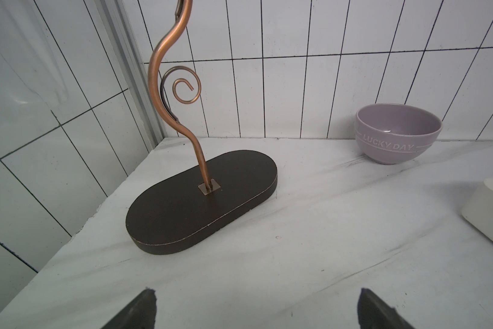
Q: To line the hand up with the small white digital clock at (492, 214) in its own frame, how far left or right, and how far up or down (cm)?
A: 24.9 centimetres right, then 3.4 centimetres down
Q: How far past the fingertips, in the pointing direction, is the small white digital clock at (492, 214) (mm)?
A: about 111 millimetres
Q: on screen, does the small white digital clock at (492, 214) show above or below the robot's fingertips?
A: above
